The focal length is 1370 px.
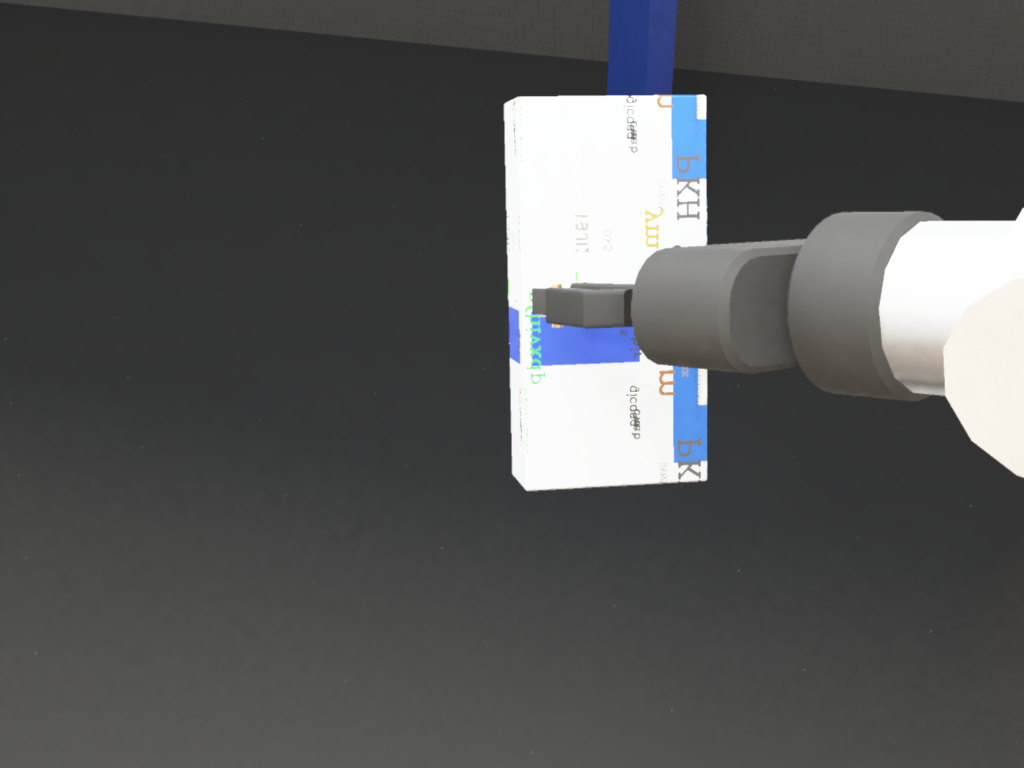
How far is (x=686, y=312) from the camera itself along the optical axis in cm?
52.6

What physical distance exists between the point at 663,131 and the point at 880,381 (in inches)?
6.86

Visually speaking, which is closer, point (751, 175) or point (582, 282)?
point (582, 282)

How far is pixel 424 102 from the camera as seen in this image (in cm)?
302.3

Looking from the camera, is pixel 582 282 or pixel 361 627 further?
pixel 361 627

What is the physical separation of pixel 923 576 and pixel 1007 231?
1473 mm

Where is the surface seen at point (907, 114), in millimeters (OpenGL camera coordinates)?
(847, 577, -2935)

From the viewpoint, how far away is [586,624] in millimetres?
1818

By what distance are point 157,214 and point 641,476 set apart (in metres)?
2.186

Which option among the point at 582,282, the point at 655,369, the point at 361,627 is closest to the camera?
the point at 582,282

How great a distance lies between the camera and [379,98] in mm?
3043

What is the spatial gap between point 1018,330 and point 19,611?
1.669m

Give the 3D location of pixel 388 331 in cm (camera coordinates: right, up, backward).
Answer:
(-21.2, 9.0, -234.9)

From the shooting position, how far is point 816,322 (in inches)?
20.70

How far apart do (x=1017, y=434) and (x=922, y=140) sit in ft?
8.278

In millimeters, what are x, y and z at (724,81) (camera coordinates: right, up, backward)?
(477, 679, -3076)

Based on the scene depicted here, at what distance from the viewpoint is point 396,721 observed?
1.700 m

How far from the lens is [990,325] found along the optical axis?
1.483 ft

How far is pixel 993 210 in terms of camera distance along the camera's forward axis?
2620mm

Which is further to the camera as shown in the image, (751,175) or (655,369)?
(751,175)

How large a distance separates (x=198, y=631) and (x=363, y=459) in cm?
39.1

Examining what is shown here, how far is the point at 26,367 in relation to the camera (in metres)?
2.288

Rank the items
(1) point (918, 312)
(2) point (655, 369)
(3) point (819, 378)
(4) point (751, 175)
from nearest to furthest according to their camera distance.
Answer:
(1) point (918, 312), (3) point (819, 378), (2) point (655, 369), (4) point (751, 175)
